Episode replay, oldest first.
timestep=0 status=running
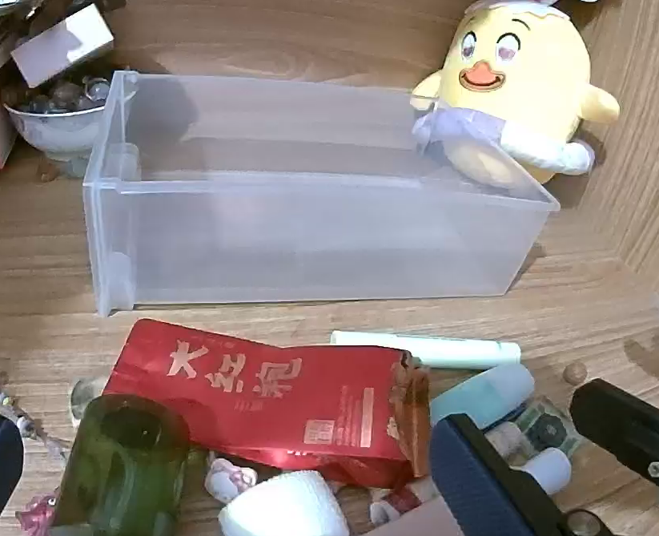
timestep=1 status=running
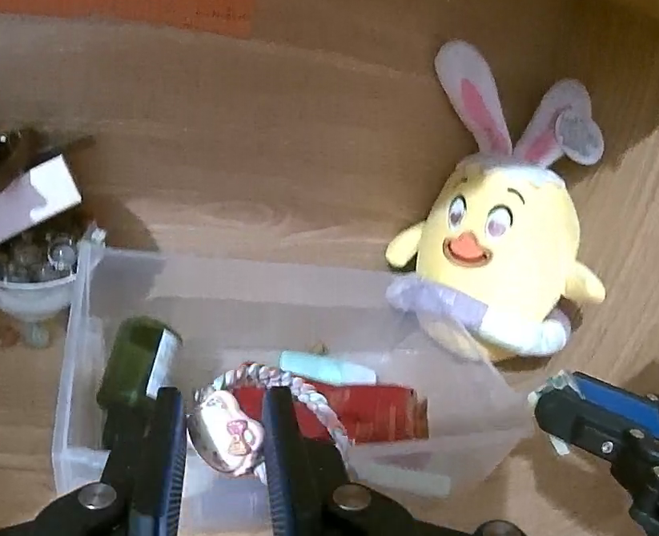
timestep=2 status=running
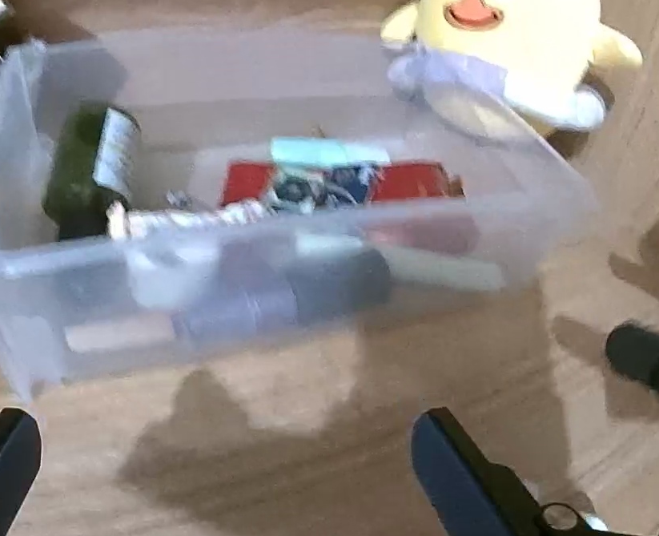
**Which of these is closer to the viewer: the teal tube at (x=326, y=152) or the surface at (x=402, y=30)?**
the teal tube at (x=326, y=152)

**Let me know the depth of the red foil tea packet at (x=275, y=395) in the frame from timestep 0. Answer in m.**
0.193 m

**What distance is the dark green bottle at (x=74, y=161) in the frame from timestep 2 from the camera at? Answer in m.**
0.189 m

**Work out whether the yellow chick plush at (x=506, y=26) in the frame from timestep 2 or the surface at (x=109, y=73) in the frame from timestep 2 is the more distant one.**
the yellow chick plush at (x=506, y=26) in the frame from timestep 2

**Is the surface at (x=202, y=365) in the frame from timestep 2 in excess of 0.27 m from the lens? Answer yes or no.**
no

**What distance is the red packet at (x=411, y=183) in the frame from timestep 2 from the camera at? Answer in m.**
0.262 m

